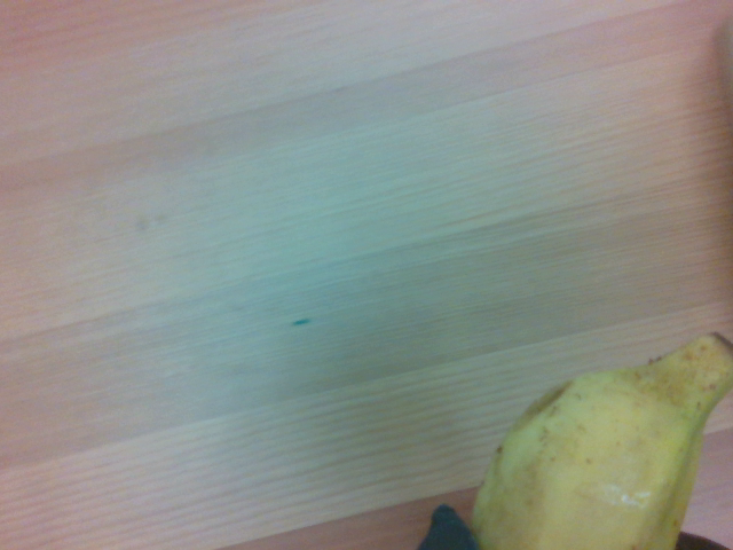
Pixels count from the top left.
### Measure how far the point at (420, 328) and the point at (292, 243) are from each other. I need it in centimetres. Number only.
4.8

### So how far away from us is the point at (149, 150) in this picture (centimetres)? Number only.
21.5

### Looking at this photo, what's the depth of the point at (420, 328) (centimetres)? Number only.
21.6

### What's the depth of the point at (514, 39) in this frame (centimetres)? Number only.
22.0

